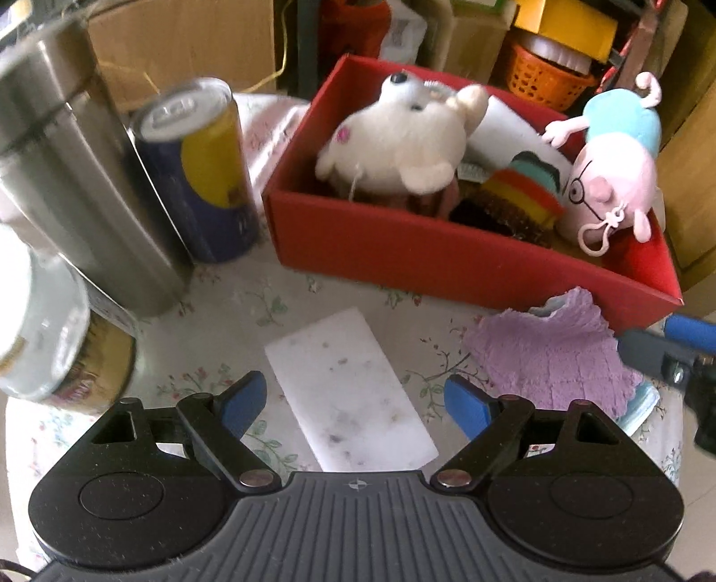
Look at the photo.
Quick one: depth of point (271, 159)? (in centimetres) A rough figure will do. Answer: 26 cm
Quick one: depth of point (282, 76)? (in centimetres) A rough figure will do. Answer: 48 cm
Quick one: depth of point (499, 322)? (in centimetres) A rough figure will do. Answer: 19 cm
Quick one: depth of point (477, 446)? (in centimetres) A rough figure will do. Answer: 7 cm
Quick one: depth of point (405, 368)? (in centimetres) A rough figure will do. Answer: 20 cm
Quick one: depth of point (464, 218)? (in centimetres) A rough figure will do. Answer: 22 cm
